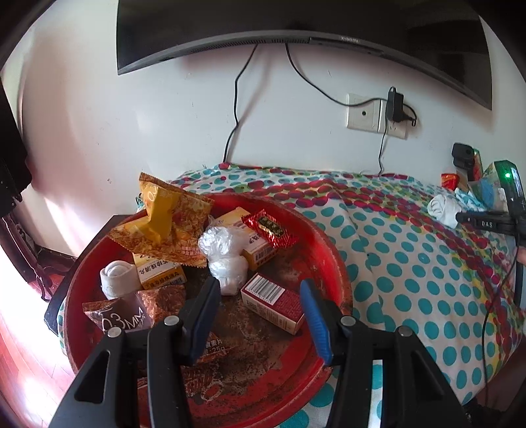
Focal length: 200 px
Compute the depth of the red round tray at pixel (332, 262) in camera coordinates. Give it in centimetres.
About 19.8 centimetres
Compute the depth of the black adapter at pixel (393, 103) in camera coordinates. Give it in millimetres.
About 307 millimetres
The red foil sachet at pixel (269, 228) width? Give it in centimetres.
About 2.5 centimetres
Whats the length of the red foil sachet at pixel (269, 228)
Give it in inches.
About 2.4 inches
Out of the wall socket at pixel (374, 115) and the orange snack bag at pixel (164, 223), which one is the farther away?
The wall socket
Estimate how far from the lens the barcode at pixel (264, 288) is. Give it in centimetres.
About 18.1 centimetres
